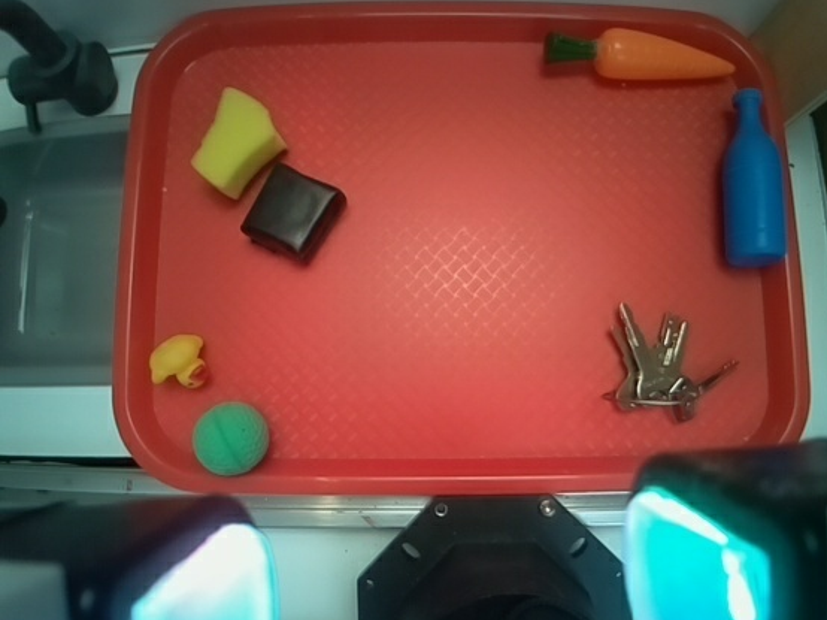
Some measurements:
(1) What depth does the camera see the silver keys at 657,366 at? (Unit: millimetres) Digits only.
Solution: 292
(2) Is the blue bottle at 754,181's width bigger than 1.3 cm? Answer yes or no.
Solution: Yes
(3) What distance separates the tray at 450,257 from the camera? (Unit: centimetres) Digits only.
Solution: 29.8
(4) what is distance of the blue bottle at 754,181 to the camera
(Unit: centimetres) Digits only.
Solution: 27.8
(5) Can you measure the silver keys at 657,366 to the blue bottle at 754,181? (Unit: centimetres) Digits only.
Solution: 12.3
